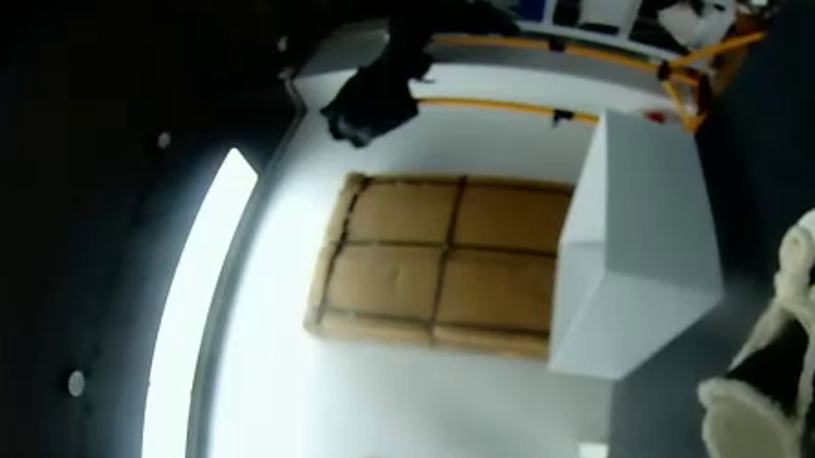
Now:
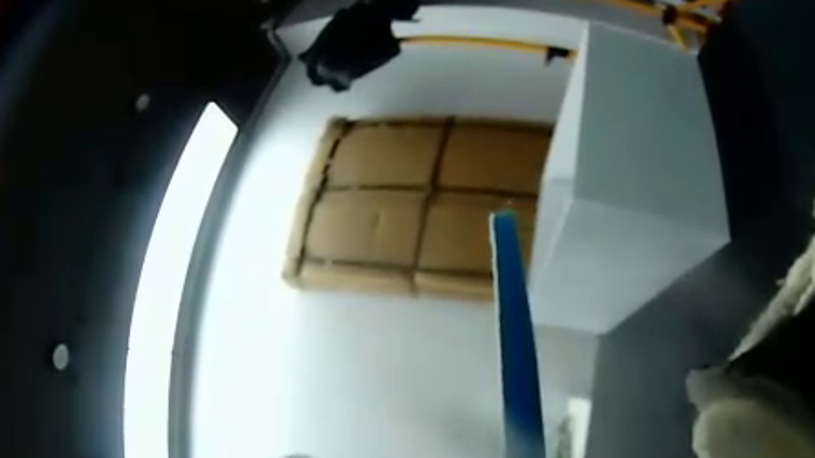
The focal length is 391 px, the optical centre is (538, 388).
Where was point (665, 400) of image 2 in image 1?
[675, 430]
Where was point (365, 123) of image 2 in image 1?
[382, 180]
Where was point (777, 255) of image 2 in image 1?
[756, 305]
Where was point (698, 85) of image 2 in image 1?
[694, 161]
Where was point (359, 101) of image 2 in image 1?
[377, 158]
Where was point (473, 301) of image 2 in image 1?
[489, 353]
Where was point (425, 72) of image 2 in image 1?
[439, 132]
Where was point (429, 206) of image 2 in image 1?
[446, 262]
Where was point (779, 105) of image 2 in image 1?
[757, 184]
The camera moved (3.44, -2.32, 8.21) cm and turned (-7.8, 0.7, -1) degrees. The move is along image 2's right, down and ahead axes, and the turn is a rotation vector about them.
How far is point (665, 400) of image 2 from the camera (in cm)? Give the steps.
In image 1: (675, 430)
Lens distortion: small
Without the rotation = (675, 430) rotated by (7.8, -0.7, 1) degrees = (669, 379)
Shift in y = 379 − 400 = -21 px
Pixels from centre = 379 − 388 = -9 px
Depth = (focal length × move down − pixels from centre × move ahead) ÷ shift = (391 × (-2.32) − (-9) × 8.21) ÷ (-21) = (-907.12 − (-73.89)) ÷ (-21) = -833.23 ÷ (-21) = 39.7 cm
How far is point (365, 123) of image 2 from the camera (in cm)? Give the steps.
In image 1: (382, 180)
Lens distortion: too large to triangulate
Depth ≈ 132.4 cm
